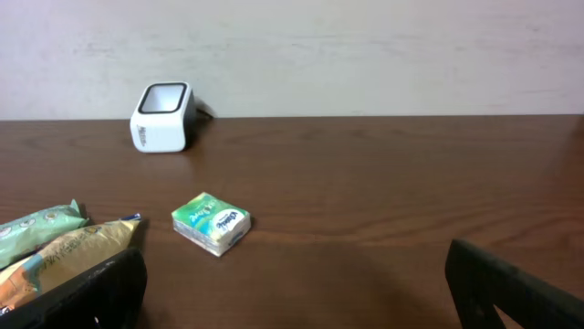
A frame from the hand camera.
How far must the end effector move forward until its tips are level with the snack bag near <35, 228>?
17.0 cm

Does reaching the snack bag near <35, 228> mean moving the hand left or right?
left

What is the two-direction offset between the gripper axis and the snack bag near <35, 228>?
26.0 cm left / 11.3 cm down

